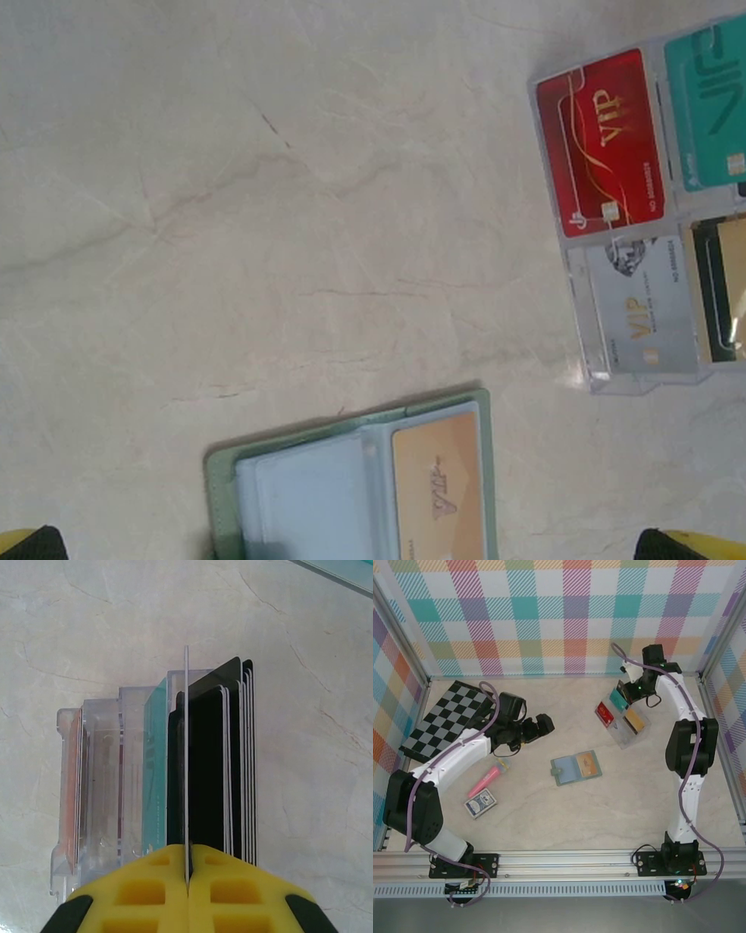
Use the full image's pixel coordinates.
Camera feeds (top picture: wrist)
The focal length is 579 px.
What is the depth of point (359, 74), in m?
0.267
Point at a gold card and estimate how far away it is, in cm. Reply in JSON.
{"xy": [439, 499], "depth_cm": 29.3}
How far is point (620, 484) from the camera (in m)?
0.398
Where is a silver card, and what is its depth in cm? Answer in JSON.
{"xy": [642, 305], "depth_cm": 34.8}
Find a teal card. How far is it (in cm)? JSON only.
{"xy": [729, 99], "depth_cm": 31.4}
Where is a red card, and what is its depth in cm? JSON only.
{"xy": [604, 143], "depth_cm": 32.2}
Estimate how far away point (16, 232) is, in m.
0.194
